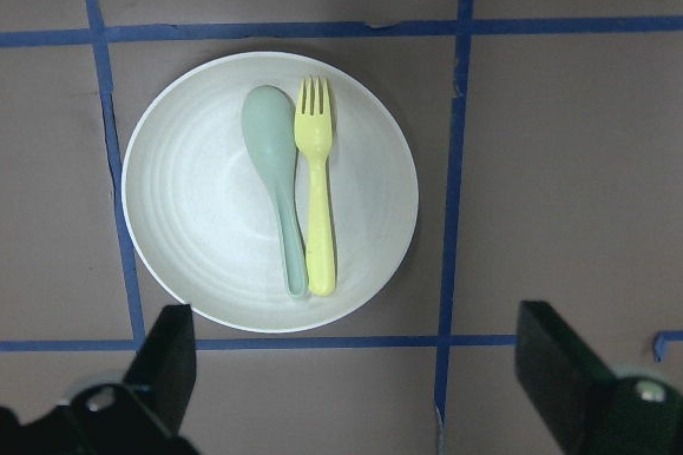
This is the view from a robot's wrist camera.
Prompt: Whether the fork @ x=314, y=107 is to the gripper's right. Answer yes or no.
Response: No.

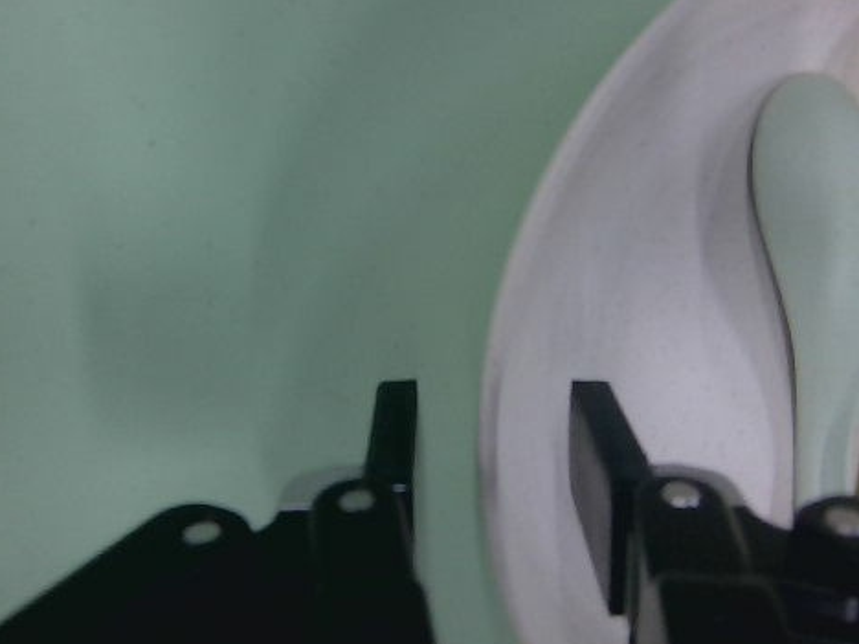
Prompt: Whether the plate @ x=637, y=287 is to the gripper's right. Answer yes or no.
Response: Yes.

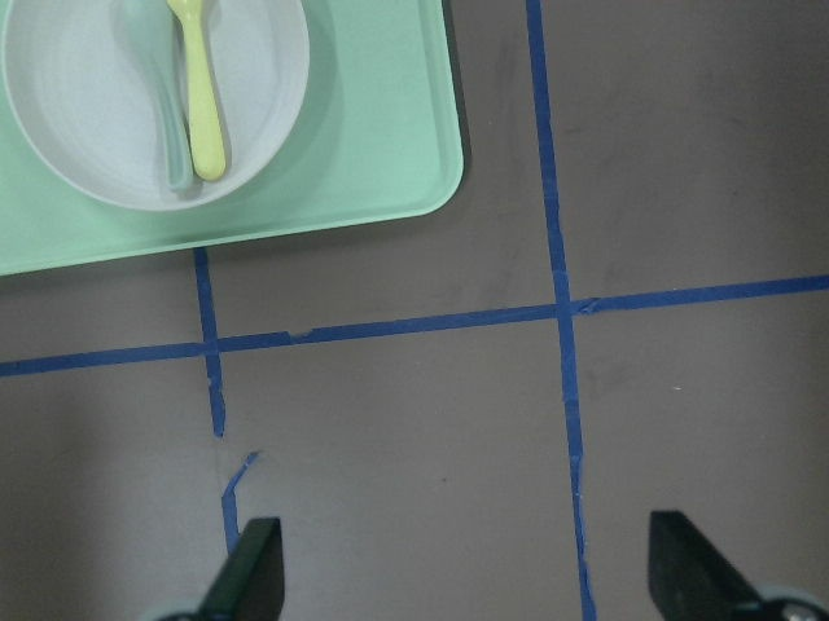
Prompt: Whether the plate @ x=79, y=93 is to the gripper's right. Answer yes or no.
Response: No.

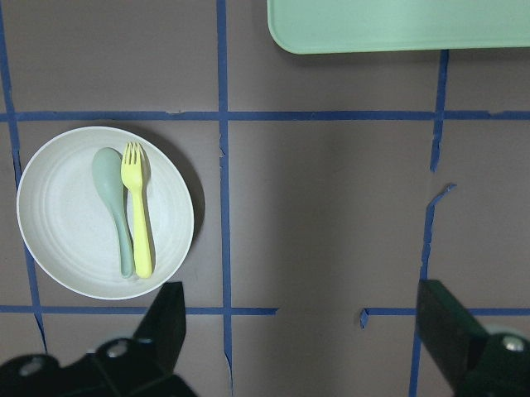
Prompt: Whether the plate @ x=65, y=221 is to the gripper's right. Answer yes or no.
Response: No.

